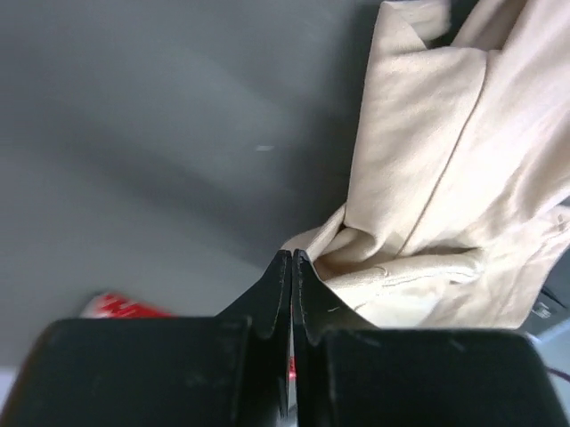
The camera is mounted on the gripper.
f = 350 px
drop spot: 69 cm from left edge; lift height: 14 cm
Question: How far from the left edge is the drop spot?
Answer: The drop spot is 69 cm from the left edge.

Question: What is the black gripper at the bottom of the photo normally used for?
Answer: It is normally used for grasping and moving objects.

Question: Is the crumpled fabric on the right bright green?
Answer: No, the crumpled fabric is a pale cream or beige colour.

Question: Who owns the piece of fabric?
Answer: The photo doesn't show who owns the fabric, so I can't tell.

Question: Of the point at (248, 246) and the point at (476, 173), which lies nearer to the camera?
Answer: The point at (476, 173)

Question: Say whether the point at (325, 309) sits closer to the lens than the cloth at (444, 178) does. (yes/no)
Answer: Yes

